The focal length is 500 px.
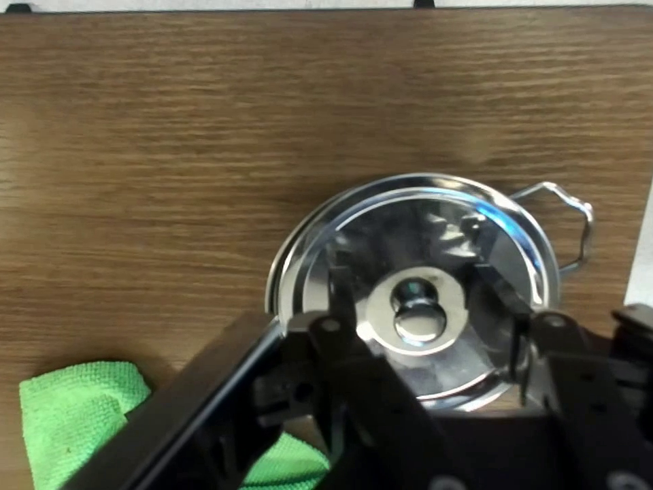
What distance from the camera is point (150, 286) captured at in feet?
0.710

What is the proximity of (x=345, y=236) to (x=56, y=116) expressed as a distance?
0.395 ft

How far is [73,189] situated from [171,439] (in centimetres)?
15.1

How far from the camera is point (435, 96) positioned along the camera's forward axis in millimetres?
182

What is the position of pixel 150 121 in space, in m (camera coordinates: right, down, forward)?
(-0.067, -0.047, 0.191)

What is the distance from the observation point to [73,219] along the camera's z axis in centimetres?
20.7

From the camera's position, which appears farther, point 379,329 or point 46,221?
point 46,221

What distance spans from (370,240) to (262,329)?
2.40 inches

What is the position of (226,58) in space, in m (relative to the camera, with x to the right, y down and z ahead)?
(-0.036, -0.067, 0.181)

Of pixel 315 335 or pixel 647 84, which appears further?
pixel 647 84

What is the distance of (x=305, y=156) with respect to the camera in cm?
19.3

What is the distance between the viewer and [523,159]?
0.189m

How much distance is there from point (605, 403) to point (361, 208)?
0.318 feet

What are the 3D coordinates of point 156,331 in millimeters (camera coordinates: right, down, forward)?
(-76, 39, 225)

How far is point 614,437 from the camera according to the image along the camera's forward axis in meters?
0.077

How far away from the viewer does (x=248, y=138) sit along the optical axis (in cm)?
19.1

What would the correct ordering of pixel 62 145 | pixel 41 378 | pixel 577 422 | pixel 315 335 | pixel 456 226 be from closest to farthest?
pixel 577 422 < pixel 315 335 < pixel 456 226 < pixel 62 145 < pixel 41 378

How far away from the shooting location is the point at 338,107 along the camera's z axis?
0.185 meters

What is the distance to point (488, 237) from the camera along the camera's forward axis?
0.556 ft

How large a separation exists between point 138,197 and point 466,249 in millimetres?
129

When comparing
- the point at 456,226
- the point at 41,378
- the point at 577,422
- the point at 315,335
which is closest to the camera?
the point at 577,422

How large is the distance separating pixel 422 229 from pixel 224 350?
84 millimetres
